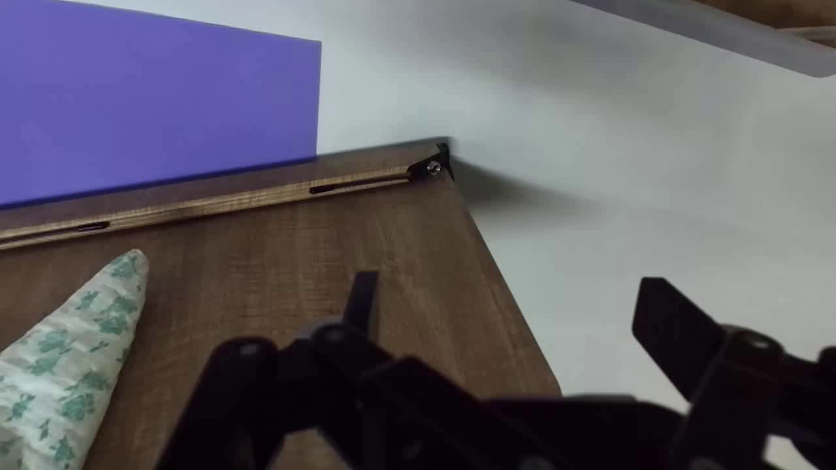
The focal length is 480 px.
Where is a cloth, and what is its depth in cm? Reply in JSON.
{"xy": [71, 371], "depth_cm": 25.8}
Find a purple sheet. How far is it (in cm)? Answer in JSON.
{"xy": [164, 98], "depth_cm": 38.9}
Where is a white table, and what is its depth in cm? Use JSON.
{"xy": [588, 176], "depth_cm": 50.0}
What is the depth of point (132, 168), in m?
0.401
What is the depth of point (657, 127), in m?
0.492
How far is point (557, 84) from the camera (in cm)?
45.7
